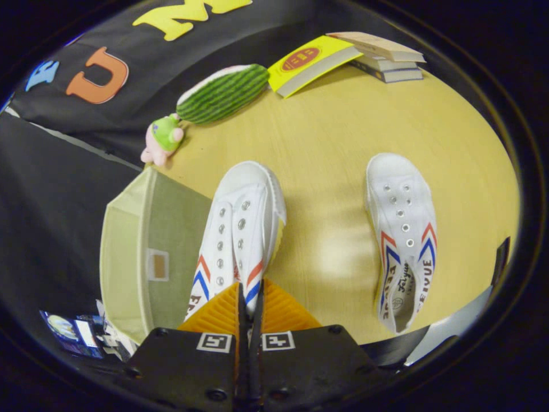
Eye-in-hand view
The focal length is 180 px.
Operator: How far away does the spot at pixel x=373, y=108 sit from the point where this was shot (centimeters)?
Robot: 27.4 cm
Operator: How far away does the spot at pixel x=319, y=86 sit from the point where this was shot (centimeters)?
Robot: 35.3 cm
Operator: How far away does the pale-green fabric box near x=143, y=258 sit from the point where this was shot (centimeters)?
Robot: 15.4 cm
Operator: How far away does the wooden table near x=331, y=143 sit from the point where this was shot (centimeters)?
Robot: 29.7 cm
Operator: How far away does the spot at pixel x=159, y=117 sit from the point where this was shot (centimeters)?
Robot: 60.6 cm
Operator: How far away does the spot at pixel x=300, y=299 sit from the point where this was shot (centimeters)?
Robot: 23.8 cm
